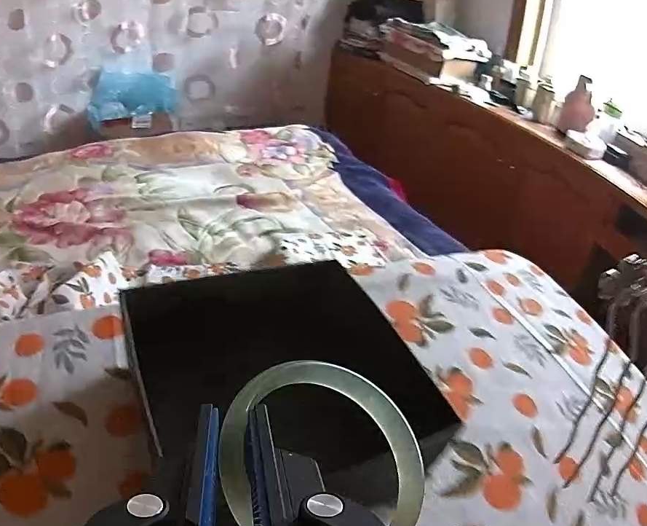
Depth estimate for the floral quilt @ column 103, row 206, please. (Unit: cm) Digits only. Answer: 92
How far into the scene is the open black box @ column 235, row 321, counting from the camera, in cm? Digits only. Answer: 24
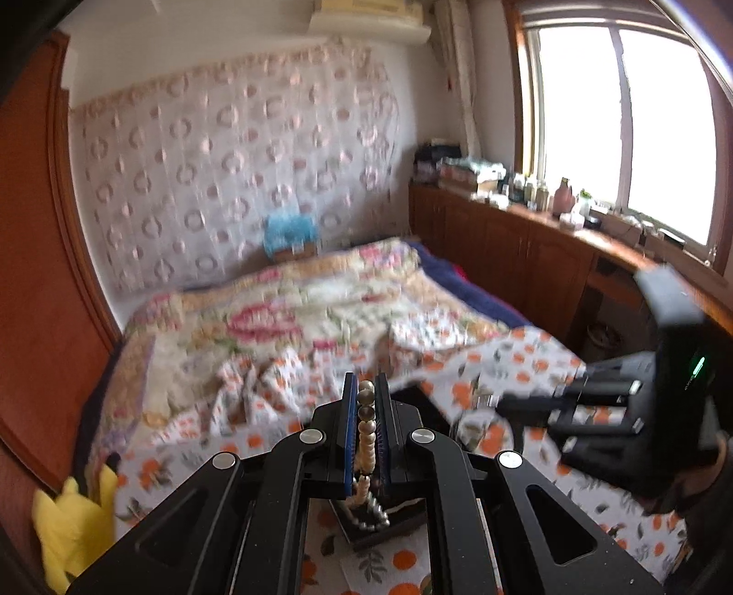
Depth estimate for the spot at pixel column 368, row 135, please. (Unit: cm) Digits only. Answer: 172
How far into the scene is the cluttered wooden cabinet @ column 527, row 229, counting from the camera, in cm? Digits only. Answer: 124
